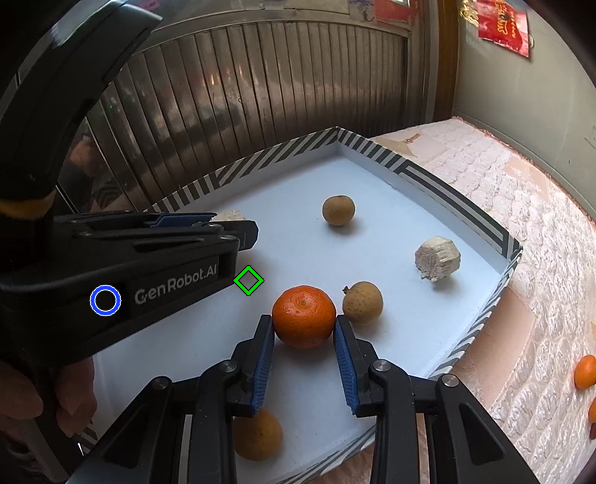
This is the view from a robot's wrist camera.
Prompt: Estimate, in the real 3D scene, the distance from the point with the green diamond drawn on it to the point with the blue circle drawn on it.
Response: 12.3 centimetres

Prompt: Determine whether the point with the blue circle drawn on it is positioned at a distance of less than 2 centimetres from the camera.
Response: no

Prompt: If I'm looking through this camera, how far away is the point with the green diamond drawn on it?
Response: 15.8 centimetres

